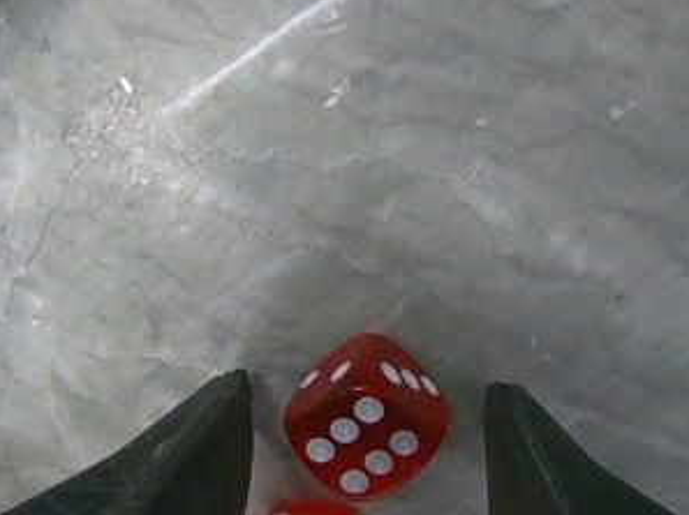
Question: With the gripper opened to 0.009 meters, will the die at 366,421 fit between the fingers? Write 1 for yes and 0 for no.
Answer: 0

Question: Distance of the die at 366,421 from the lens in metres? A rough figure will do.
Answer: 0.14 meters

